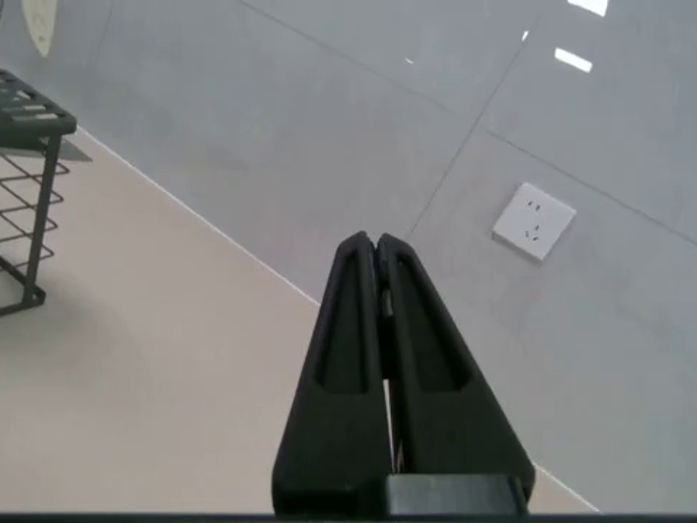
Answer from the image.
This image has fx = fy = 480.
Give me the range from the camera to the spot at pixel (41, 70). About 100.1 cm
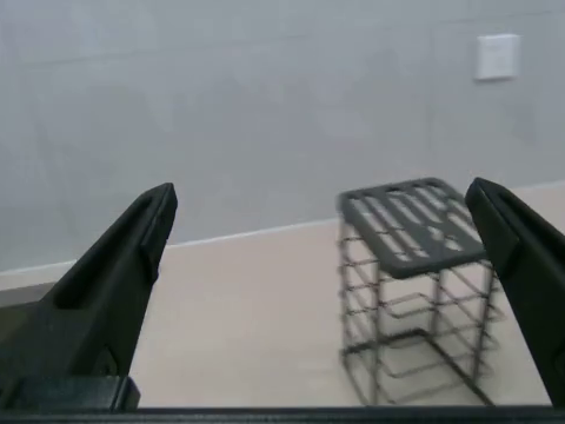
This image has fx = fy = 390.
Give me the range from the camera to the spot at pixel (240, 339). About 49.4 cm
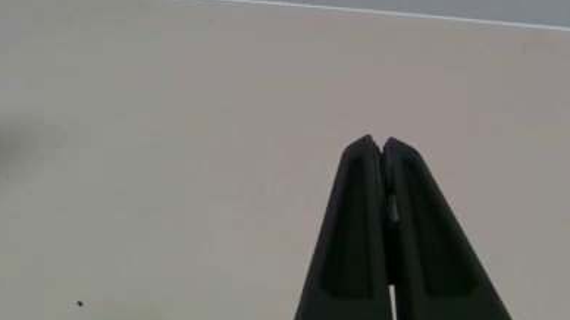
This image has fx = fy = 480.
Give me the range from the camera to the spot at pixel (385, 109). About 48.1 cm
